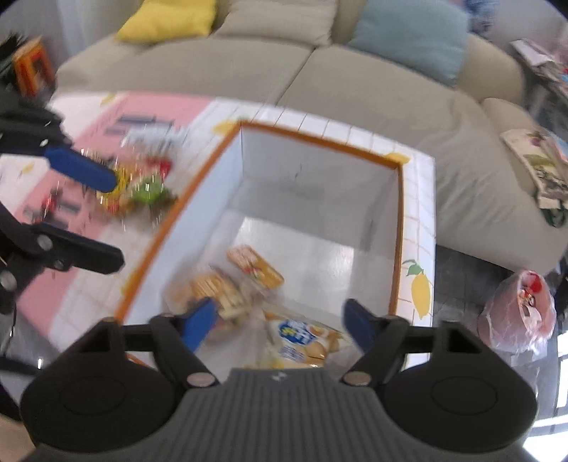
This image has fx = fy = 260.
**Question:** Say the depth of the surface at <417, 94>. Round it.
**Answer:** 0.63 m from the camera.

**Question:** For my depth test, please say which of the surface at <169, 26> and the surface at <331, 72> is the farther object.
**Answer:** The surface at <169, 26> is farther.

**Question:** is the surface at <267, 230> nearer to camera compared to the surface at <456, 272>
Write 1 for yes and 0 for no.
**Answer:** 1

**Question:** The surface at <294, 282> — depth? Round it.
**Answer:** I'd say 0.33 m.

